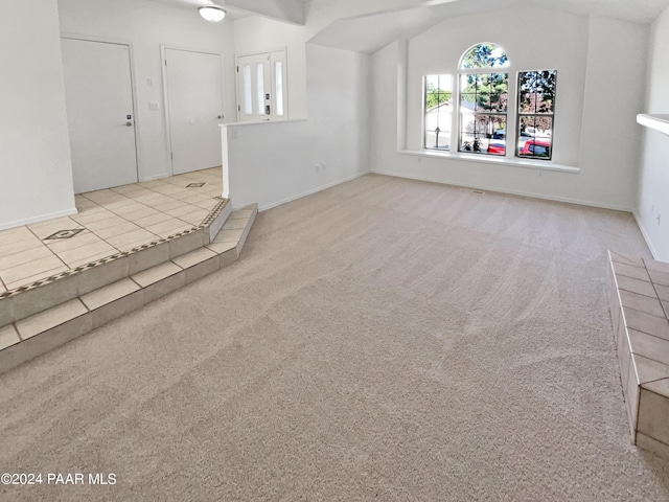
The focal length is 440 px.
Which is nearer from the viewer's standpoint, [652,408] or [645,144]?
[652,408]

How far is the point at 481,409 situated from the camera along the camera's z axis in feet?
7.14

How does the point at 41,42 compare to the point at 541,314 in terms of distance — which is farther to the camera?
the point at 41,42

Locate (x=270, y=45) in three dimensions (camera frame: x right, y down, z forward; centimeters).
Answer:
(-100, -320, 682)

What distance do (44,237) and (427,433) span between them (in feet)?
12.0

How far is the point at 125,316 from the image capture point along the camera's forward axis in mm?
3154

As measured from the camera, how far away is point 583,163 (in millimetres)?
6102

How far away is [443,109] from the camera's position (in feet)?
25.7

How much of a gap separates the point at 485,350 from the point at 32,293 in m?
2.91

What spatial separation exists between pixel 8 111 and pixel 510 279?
475 cm

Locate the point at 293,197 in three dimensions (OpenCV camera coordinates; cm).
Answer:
(-63, -82, 666)

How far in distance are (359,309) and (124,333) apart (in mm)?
1621

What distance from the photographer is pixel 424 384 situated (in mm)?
2375

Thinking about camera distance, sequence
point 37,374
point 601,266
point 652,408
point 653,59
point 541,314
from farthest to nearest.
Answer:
1. point 653,59
2. point 601,266
3. point 541,314
4. point 37,374
5. point 652,408

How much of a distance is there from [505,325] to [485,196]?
424 cm

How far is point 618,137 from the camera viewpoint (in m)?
5.73

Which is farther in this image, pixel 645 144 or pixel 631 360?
pixel 645 144

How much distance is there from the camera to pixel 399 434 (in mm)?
2014

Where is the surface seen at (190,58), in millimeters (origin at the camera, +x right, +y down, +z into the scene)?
(-2246, -3014, 6832)

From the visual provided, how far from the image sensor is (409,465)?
1836 millimetres

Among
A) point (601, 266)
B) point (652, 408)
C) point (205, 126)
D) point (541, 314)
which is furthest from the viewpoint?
point (205, 126)

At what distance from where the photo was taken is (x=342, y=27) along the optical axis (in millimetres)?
6266

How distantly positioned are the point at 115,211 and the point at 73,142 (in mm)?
1580
